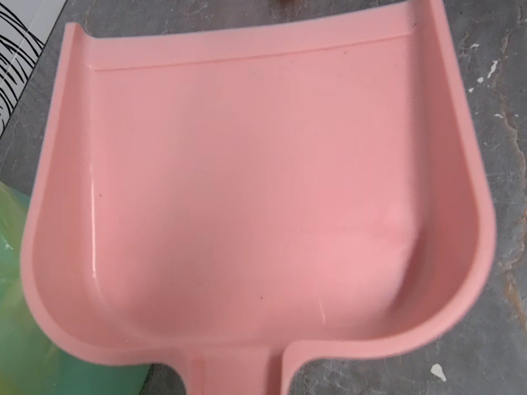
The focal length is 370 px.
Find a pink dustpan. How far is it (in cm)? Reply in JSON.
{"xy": [260, 216], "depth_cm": 13.6}
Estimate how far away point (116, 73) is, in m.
0.153
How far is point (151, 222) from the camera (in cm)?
14.1
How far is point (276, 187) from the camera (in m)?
0.137
